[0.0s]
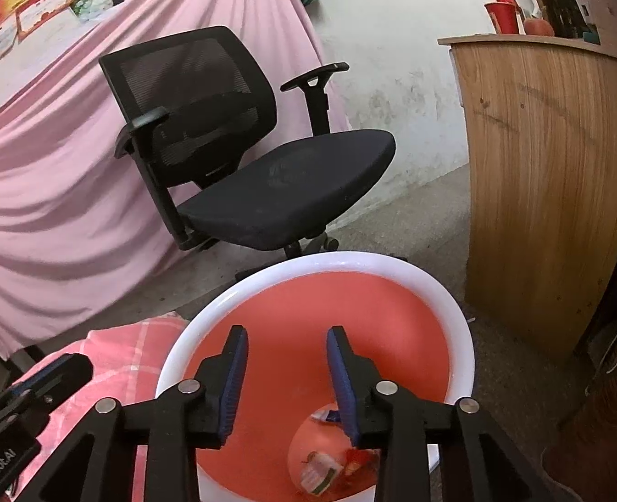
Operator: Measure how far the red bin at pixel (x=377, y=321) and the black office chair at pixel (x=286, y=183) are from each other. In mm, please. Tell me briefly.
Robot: Straight line: 295 mm.
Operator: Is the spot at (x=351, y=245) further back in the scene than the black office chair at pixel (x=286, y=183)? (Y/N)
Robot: Y.
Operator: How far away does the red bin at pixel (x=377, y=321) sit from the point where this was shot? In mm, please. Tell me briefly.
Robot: Approximately 291 mm.
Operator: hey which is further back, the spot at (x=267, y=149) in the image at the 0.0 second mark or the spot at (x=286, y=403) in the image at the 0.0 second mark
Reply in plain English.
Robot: Probably the spot at (x=267, y=149) in the image at the 0.0 second mark.
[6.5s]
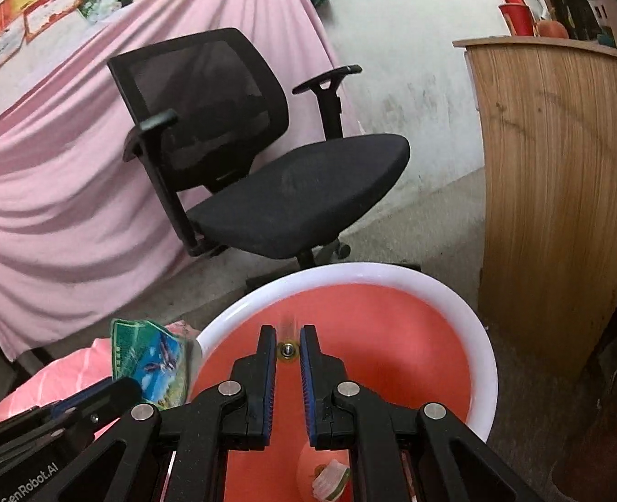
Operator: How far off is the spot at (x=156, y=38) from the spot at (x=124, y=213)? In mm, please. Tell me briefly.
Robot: Best guess: 634 mm.
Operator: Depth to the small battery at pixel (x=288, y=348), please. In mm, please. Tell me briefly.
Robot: 114 mm, roughly.
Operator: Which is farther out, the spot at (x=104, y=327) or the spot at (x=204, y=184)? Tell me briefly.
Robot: The spot at (x=104, y=327), I'd say.
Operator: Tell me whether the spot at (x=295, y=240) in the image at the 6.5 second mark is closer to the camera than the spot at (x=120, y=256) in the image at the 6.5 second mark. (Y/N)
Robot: Y.
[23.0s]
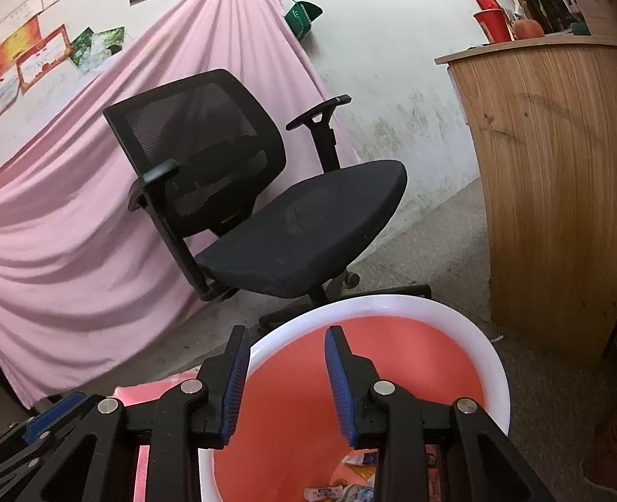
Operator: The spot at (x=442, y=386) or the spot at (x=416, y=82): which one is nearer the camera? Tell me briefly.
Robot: the spot at (x=442, y=386)
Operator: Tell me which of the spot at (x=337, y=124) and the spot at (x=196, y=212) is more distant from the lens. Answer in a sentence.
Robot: The spot at (x=337, y=124) is farther.
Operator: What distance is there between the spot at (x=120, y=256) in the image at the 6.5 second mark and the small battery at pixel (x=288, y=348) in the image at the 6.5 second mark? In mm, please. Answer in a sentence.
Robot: My estimate is 975 mm.
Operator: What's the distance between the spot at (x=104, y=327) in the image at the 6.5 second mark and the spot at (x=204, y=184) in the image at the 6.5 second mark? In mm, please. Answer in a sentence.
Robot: That's roughly 832 mm.
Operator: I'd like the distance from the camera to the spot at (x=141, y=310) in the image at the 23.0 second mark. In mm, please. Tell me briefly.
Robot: 881 mm or so.
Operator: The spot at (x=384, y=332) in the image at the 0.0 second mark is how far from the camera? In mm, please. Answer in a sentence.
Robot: The spot at (x=384, y=332) in the image at the 0.0 second mark sits about 285 mm away.
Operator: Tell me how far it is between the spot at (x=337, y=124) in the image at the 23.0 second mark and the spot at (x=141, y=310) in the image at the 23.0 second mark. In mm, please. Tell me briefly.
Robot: roughly 1014 mm
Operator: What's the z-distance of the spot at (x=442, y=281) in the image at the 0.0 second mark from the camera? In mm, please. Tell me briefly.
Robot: 868 mm or so.
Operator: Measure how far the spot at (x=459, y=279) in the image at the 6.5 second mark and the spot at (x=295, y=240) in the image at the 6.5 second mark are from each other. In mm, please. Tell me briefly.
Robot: Somewhere around 720 mm.
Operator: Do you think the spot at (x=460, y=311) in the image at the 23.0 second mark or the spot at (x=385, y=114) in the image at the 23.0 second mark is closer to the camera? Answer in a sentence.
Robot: The nearer one is the spot at (x=460, y=311) in the image at the 23.0 second mark.
